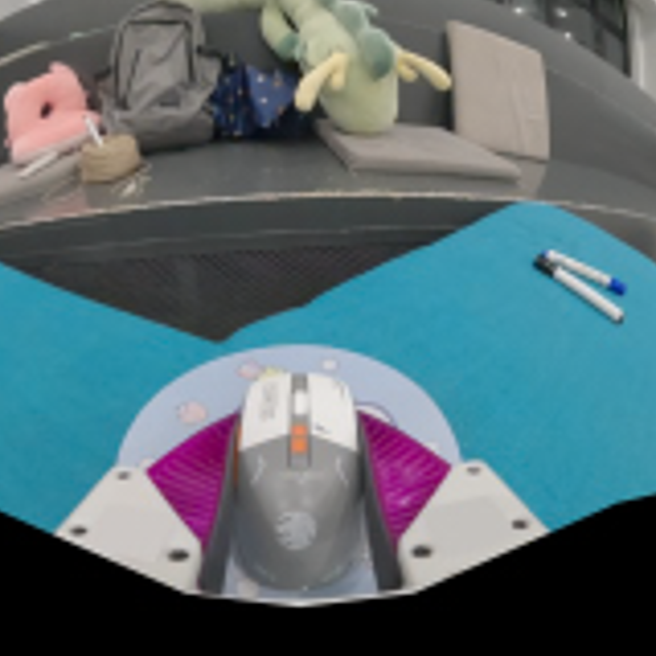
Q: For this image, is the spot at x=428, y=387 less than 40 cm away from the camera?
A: Yes.
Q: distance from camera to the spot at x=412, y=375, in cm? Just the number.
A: 25.8
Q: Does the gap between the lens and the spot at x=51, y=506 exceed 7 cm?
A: Yes.
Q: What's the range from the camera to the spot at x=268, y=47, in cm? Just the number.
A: 78.0
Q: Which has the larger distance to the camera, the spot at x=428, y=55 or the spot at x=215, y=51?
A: spot at x=428, y=55
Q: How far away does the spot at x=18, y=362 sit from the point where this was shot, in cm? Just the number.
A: 21.9
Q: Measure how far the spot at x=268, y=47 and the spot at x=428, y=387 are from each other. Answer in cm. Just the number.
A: 101.6
